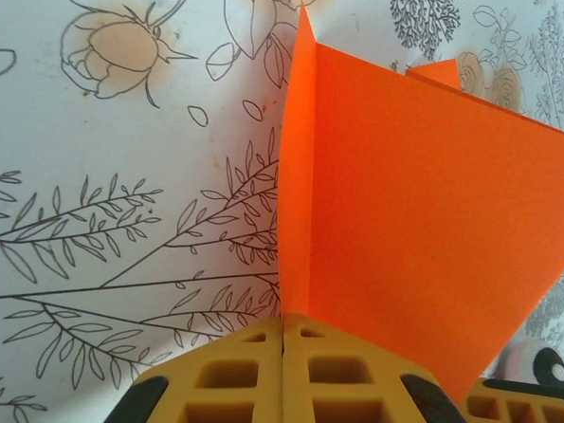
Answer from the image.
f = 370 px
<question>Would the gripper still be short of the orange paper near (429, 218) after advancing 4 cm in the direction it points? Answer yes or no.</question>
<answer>No.</answer>
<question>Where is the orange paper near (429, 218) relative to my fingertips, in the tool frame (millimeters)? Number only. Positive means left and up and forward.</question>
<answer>[-39, 24, 17]</answer>
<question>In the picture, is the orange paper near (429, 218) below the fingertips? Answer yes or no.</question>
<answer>No.</answer>
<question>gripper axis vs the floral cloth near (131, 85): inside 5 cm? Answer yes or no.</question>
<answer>No.</answer>
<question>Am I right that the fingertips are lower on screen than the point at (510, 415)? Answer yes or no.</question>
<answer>No.</answer>
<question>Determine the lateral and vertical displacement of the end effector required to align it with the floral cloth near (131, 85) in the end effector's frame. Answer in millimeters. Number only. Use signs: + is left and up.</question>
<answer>[33, 59]</answer>
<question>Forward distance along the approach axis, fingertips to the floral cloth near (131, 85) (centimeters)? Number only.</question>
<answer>1.1</answer>
